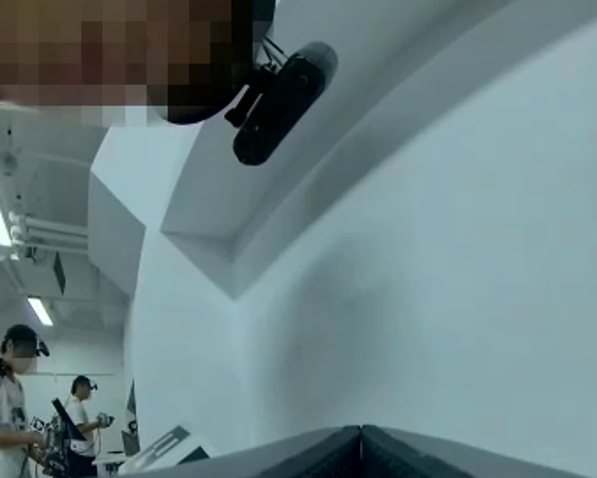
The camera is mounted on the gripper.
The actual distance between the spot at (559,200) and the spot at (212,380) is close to 555mm.
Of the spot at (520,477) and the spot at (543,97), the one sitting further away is the spot at (543,97).
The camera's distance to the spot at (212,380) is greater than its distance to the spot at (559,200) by 313mm.
